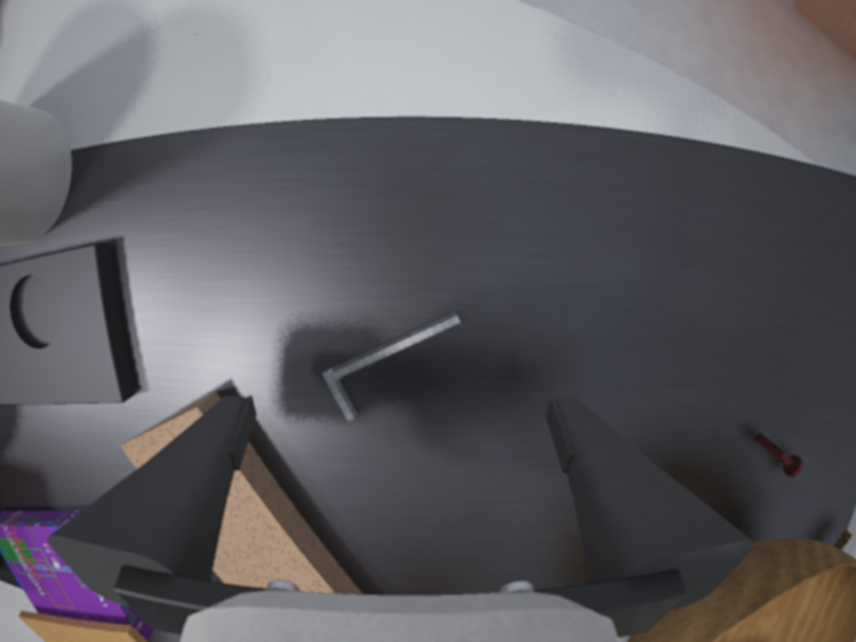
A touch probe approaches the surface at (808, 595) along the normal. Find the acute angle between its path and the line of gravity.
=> 56°
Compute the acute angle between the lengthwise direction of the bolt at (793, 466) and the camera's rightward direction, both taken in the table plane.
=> 32°
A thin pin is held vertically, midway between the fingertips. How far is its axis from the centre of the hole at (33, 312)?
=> 131mm
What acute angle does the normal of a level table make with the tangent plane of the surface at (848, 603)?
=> 9°
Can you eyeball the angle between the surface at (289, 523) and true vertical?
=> 1°
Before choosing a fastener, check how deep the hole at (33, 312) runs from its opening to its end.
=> 4mm
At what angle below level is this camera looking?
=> 79°
